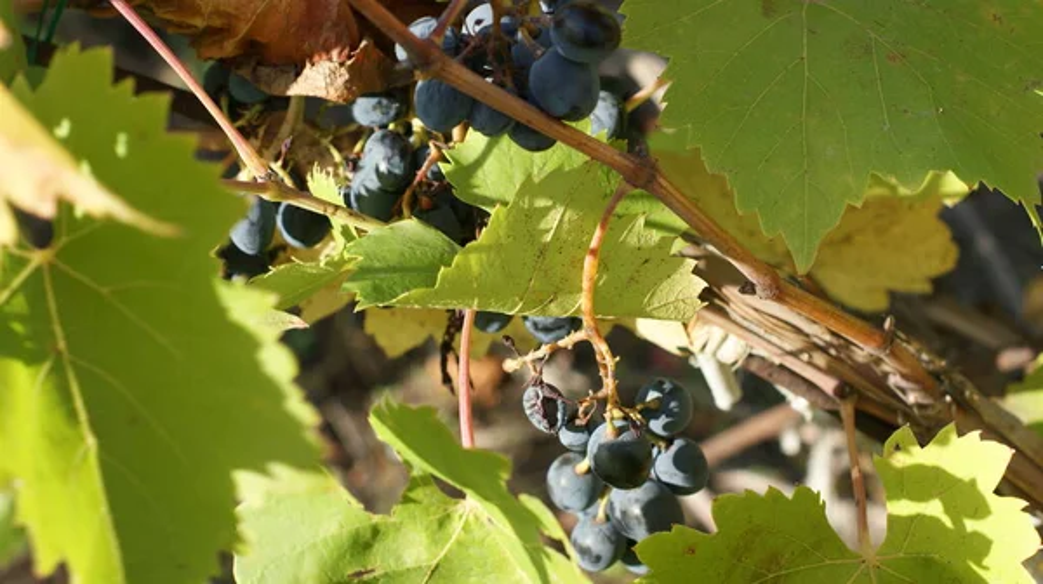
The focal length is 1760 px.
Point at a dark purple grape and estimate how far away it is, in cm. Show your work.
Location: (644, 510)
Edge pixels: (609, 511), (682, 510)
Span in pixels = √((682 - 609)² + (511 - 510)²) = 73 px
Real span ≈ 1.6 cm
Depth = focal length · real span / span in pixels = 1760 · 1.6 / 73 = 38.6 cm
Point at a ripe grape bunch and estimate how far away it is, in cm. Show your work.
Location: (619, 468)
Edge pixels: (611, 407), (635, 572)
Span in pixels = √((635 - 611)² + (572 - 407)²) = 167 px
Real span ≈ 3.6 cm
Depth = focal length · real span / span in pixels = 1760 · 3.6 / 167 = 37.9 cm
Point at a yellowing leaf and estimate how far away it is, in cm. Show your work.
Location: (857, 242)
Edge pixels: (663, 169), (955, 256)
Span in pixels = √((955 - 663)² + (256 - 169)²) = 305 px
Real span ≈ 8.1 cm
Depth = focal length · real span / span in pixels = 1760 · 8.1 / 305 = 46.7 cm
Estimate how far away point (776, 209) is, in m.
0.364
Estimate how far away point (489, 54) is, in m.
0.343
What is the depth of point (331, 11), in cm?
37.2
